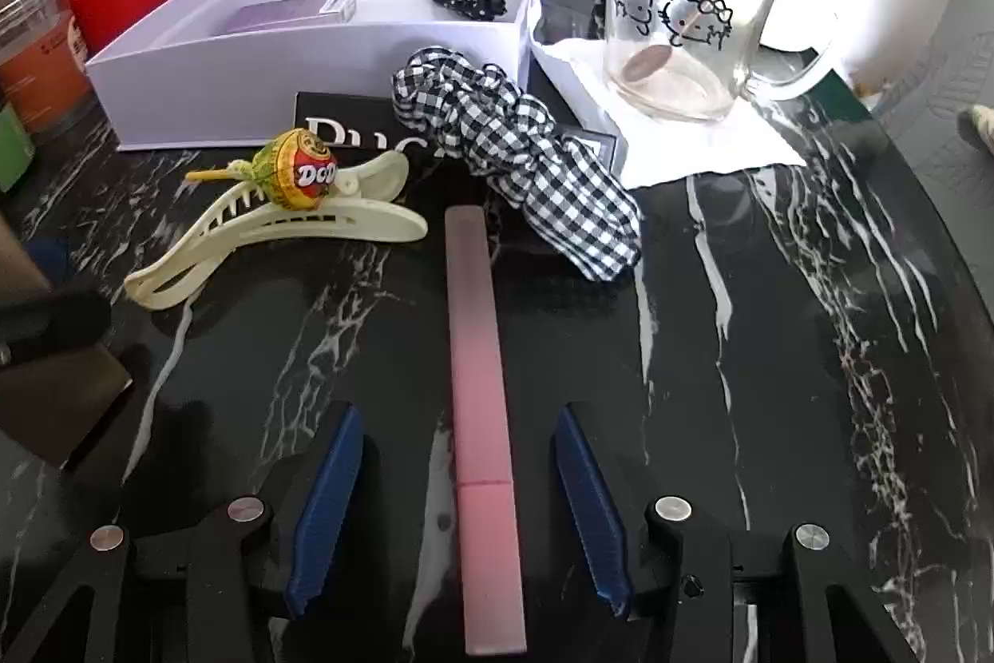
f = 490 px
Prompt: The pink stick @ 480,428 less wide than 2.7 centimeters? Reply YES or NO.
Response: YES

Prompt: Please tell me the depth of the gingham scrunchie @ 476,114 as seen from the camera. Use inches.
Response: It's about 5.4 inches away.

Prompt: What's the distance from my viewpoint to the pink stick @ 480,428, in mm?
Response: 117 millimeters.

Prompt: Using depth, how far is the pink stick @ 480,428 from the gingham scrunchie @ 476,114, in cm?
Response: It's about 8.6 centimeters.

